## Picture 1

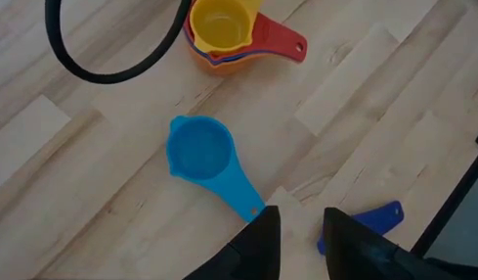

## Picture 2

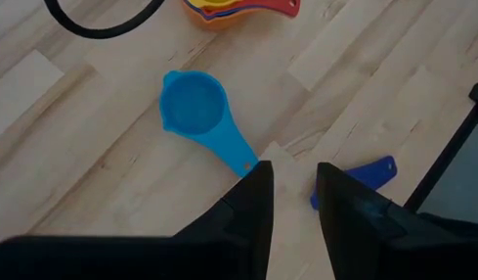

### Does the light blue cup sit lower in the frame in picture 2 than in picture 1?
no

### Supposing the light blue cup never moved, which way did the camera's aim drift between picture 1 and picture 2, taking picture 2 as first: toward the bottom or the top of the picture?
the top

